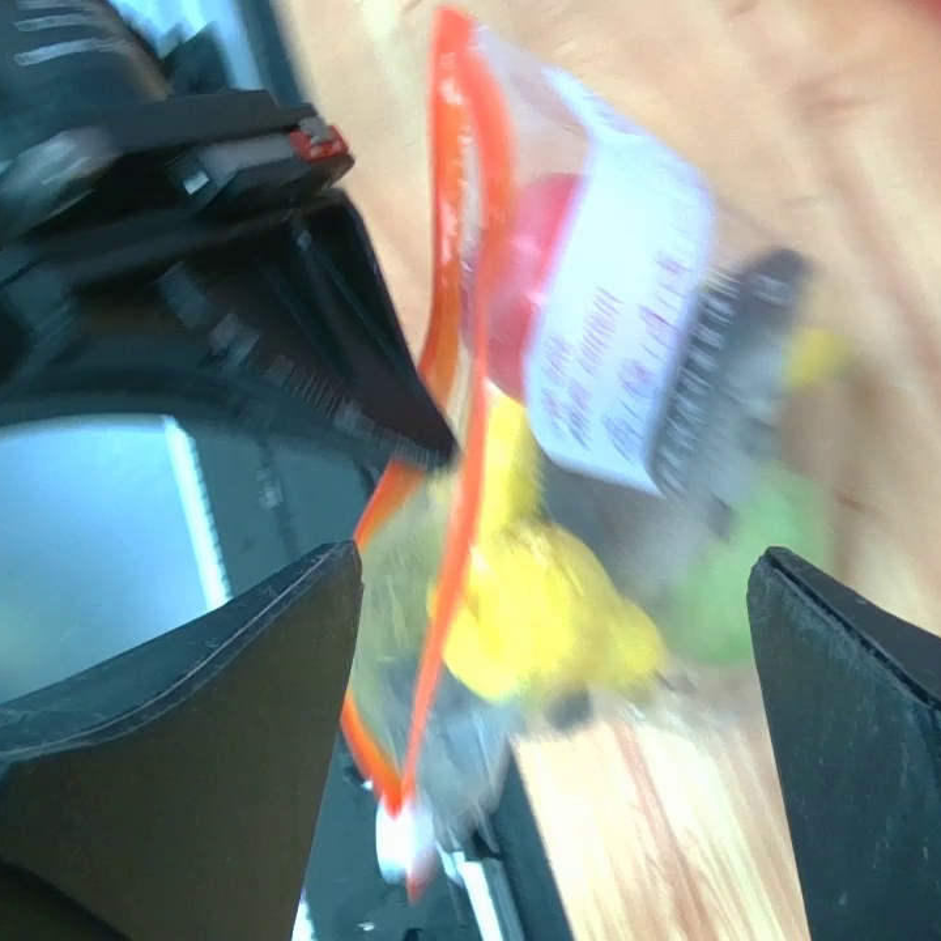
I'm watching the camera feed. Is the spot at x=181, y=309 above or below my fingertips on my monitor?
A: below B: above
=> B
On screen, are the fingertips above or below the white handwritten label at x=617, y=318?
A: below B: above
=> A
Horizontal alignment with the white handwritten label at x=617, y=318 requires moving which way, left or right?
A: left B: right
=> B
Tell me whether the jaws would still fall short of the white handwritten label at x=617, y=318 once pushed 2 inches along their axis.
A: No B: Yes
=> B
